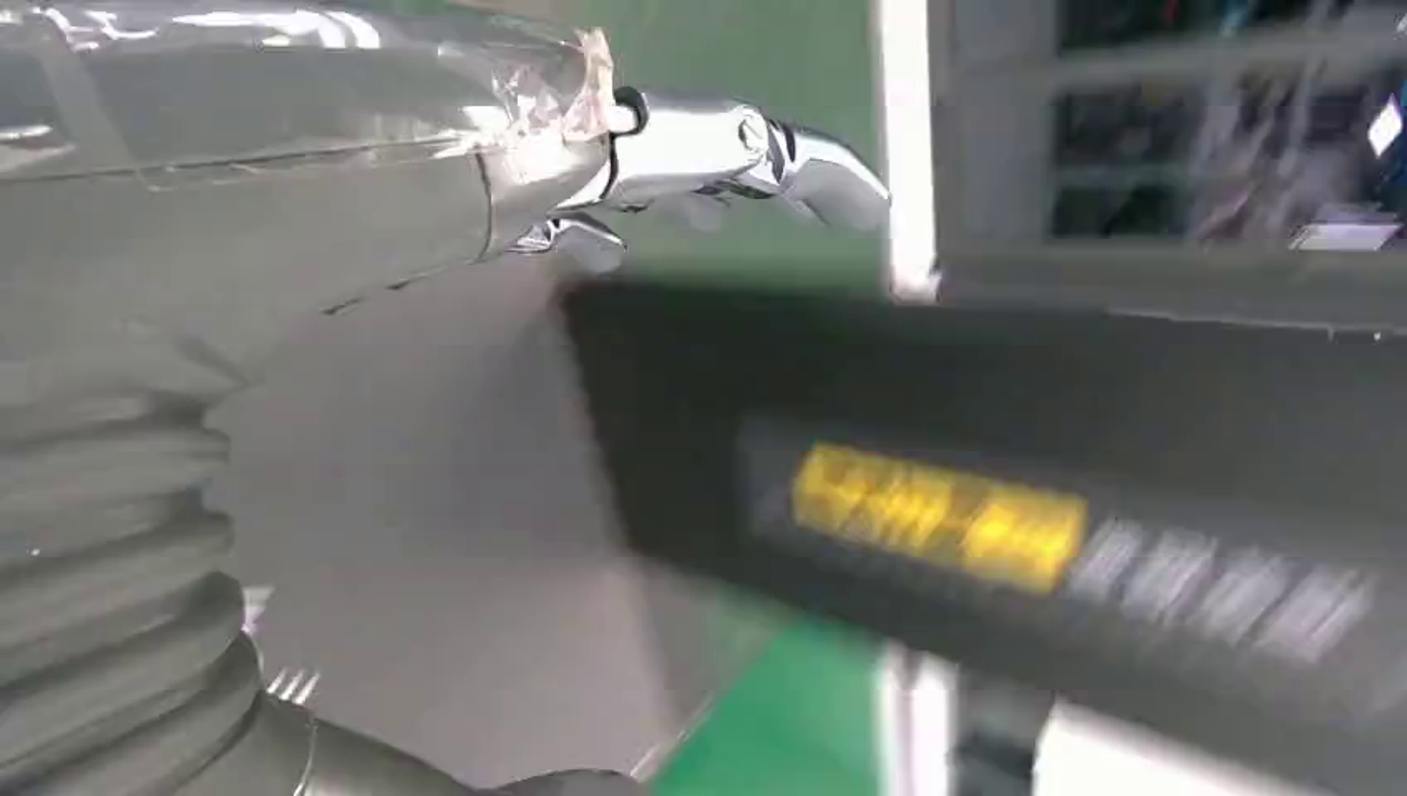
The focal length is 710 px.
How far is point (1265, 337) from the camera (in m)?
0.17
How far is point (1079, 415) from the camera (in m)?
0.20
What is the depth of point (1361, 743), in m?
0.19
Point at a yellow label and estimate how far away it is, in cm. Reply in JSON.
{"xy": [974, 523], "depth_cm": 23.1}
